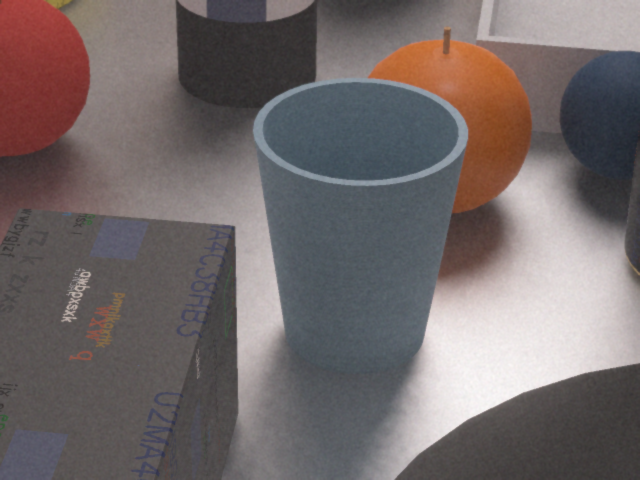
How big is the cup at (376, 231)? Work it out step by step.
True span: about 9.8 cm
Edge pixels: (352, 78), (397, 365)
Span in the image = sqrt((397 - 352)^2 + (365 - 78)^2) = 291 px
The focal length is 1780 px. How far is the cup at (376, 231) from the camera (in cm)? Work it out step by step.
Distance = focal length * true span / span in the image = 1780 * 9.8 / 291 = 59.9 cm
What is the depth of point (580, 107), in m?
0.680
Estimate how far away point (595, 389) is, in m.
0.568
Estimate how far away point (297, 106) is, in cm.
59.4
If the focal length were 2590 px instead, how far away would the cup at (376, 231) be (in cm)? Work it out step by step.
Distance = focal length * true span / span in the image = 2590 * 9.8 / 291 = 87.2 cm
